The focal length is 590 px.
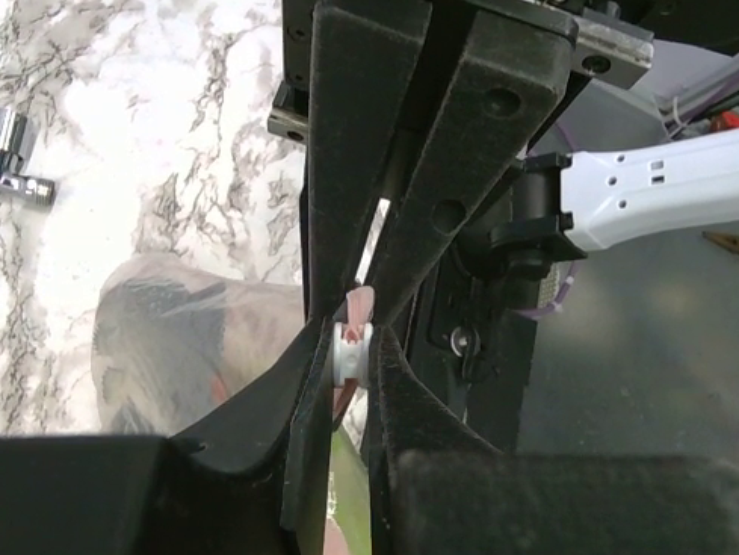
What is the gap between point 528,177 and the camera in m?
0.446

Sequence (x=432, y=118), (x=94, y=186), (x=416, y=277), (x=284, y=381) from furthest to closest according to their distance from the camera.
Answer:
(x=94, y=186) > (x=416, y=277) > (x=432, y=118) > (x=284, y=381)

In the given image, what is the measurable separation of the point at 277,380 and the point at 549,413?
0.517 metres

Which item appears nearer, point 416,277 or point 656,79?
point 416,277

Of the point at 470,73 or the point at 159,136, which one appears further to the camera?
the point at 159,136

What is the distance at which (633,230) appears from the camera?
1.342 ft

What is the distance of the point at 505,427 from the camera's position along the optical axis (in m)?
0.547

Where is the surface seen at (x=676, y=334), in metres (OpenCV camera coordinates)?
(0.345, 0.064, 0.661)

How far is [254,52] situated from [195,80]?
6.4 cm

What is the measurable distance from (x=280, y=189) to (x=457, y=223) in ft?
1.260

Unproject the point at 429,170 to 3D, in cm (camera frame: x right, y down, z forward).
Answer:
(1.4, -2.4, 13.3)

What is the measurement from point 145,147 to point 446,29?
16.05 inches

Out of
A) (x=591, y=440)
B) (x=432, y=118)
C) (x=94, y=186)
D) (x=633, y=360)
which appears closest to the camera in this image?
(x=432, y=118)

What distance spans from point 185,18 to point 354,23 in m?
0.464

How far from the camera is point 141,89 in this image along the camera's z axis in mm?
479

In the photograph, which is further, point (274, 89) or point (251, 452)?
point (274, 89)

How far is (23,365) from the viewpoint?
0.405 meters

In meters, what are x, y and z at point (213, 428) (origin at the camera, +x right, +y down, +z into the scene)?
(-0.022, 0.021, 0.083)

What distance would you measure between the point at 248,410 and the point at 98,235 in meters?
0.402

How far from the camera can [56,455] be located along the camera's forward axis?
0.033 meters

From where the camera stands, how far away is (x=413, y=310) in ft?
1.764

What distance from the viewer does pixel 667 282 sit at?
2.209 feet

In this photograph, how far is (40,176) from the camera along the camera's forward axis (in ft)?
1.428
